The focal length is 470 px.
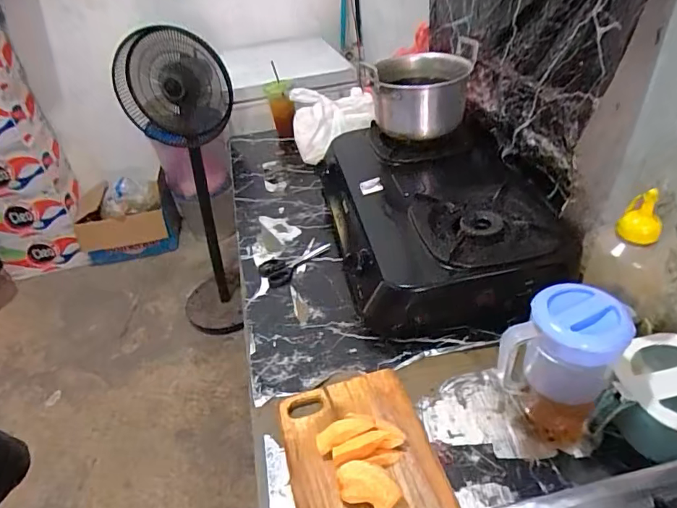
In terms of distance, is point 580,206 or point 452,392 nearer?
point 452,392

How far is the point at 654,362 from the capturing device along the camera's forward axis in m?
0.587

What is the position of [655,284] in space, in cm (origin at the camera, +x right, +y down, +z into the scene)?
(39.2, 3.7, 58.2)

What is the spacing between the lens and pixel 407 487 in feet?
1.830

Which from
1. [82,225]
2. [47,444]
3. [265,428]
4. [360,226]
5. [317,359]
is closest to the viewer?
[265,428]

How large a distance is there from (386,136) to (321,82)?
22.43 inches

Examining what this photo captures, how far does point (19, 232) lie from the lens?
75.00 inches

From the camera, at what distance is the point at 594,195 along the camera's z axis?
28.96 inches

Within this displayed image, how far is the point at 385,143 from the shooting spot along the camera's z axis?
1.017 meters

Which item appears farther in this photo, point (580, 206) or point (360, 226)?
point (360, 226)

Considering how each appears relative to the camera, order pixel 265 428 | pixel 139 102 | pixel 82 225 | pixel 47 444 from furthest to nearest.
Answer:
pixel 82 225 → pixel 47 444 → pixel 139 102 → pixel 265 428

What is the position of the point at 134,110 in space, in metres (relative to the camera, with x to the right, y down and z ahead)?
(-0.583, -0.411, 1.350)

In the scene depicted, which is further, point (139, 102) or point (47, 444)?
point (47, 444)

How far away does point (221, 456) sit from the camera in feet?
4.668

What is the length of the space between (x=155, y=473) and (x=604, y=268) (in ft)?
4.428

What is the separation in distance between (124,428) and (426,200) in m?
1.258

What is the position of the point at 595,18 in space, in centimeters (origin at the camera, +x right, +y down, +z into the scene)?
(36.2, -33.2, 66.4)

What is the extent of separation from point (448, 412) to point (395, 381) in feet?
0.270

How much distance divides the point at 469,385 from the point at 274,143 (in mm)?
878

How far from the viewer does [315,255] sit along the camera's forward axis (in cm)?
91.7

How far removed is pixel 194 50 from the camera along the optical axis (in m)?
1.215

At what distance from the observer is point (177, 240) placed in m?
2.114

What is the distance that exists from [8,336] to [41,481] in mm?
650
